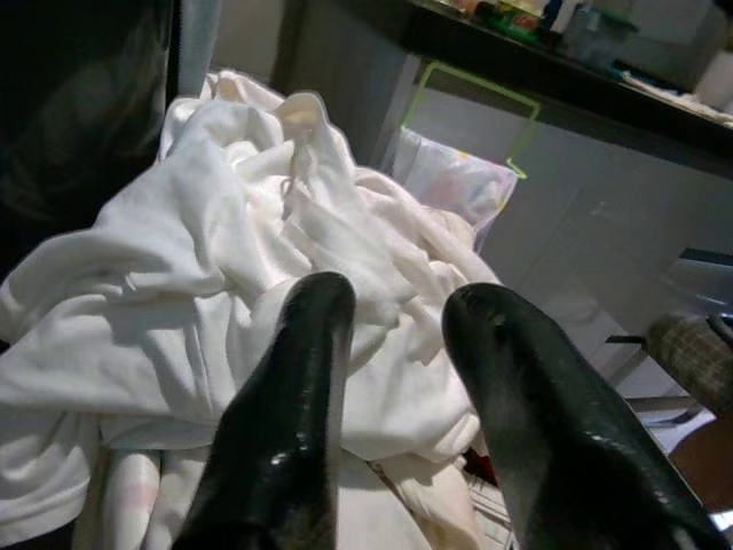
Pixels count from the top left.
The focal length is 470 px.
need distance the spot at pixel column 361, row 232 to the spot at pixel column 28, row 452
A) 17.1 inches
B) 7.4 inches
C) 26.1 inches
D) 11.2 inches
B

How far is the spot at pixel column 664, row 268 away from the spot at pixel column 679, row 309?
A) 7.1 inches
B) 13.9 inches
A

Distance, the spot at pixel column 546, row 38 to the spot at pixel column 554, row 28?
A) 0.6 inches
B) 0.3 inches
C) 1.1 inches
C

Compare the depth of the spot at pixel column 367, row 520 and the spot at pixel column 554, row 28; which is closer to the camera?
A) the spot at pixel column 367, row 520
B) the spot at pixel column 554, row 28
A

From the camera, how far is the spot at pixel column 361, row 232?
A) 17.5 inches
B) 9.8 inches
B

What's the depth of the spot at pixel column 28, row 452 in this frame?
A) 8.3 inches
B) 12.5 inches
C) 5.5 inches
A

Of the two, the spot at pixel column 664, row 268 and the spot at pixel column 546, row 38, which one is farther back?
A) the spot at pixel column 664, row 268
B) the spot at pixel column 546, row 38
B

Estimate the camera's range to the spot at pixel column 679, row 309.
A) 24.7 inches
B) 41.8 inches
B

